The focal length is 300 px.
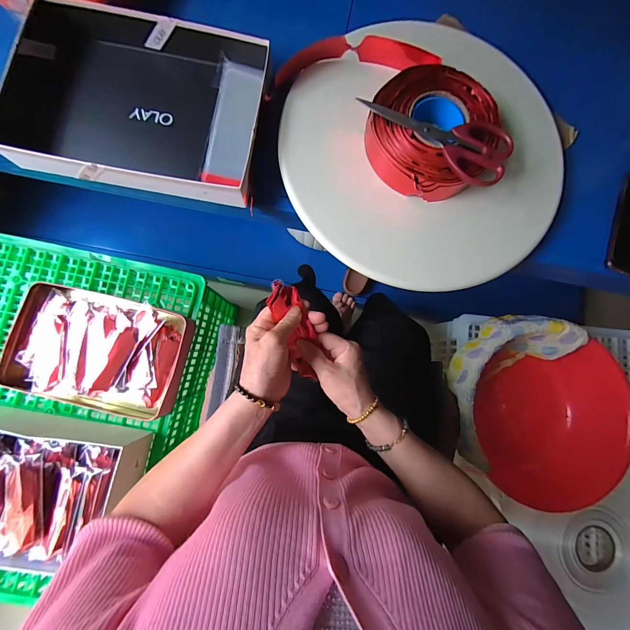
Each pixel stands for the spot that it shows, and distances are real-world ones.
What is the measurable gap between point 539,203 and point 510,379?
1.269 ft

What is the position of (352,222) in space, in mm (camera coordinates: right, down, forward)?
(52, -129, 424)

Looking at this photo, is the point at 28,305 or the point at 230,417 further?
the point at 28,305

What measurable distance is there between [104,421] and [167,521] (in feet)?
1.354

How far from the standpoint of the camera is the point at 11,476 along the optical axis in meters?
0.469

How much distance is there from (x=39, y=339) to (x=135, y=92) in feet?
1.553

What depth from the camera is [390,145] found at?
38.6 centimetres

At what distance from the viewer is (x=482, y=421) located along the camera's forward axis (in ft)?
2.076

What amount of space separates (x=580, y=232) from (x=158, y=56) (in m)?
0.919

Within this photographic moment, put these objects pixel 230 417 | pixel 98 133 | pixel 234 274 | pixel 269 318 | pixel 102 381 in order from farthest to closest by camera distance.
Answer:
pixel 234 274 > pixel 102 381 > pixel 98 133 > pixel 269 318 > pixel 230 417

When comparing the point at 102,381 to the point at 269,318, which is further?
the point at 102,381

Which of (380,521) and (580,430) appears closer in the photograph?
(380,521)

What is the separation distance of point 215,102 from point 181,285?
35.1 cm

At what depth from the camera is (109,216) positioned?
85.7 cm

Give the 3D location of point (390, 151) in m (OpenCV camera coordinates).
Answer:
(0.096, -0.208, 0.386)

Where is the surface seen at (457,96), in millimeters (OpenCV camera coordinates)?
(190, -290, 402)

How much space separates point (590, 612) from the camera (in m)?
0.582

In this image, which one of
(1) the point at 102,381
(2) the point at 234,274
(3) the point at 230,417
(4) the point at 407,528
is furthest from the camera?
(2) the point at 234,274

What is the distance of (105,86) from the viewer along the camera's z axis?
429mm

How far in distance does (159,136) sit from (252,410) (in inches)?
15.47

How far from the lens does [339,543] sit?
0.214 metres

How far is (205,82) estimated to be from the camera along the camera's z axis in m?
0.437

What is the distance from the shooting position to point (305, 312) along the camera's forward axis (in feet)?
1.192
